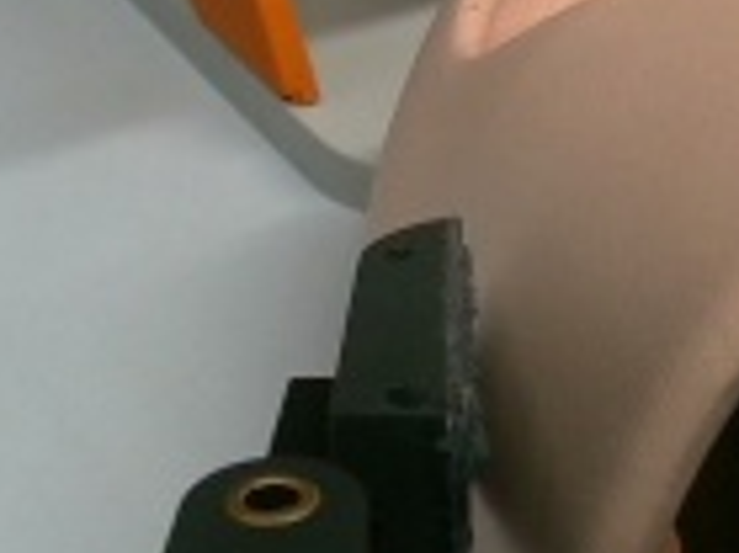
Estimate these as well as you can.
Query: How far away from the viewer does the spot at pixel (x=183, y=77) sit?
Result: 0.253 m
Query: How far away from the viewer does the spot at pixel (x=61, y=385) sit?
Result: 0.190 m
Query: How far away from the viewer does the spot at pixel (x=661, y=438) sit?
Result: 0.074 m
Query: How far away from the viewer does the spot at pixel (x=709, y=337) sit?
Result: 0.073 m
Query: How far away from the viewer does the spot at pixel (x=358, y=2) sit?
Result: 0.261 m
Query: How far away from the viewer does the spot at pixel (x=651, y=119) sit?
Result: 0.090 m
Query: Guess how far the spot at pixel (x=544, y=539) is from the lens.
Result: 0.081 m
